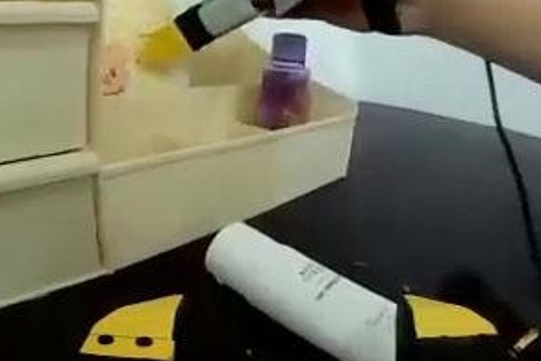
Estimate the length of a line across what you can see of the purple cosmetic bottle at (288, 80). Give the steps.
Real size ≈ 3.4 cm
Edge pixels: (261, 79), (307, 82)
Size in the image = √((307 − 261)² + (82 − 79)²) = 46 px
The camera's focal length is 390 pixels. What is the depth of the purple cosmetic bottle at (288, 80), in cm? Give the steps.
Distance = focal length × real size ÷ size in the image = 390 × 3.4 ÷ 46 = 28.8 cm
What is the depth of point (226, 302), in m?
0.155
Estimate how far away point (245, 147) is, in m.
0.216
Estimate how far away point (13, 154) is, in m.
0.119
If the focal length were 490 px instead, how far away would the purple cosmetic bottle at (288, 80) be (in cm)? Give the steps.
Distance = focal length × real size ÷ size in the image = 490 × 3.4 ÷ 46 = 36.2 cm
